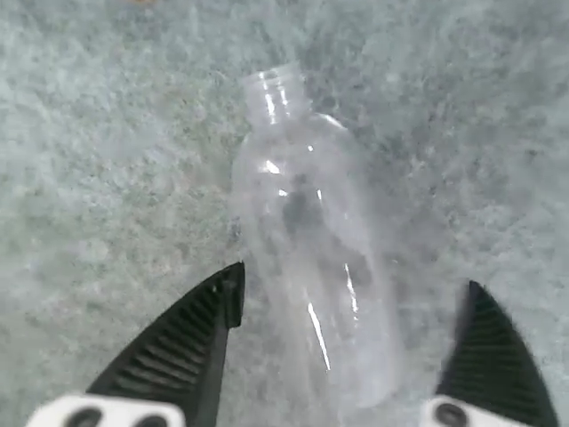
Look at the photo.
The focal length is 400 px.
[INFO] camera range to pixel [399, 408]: 18.6 cm.
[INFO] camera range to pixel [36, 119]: 13.7 cm.
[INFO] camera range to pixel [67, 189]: 14.5 cm.
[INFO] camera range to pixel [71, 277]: 15.6 cm.
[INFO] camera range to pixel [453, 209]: 15.4 cm.
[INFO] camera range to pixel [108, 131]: 13.9 cm.
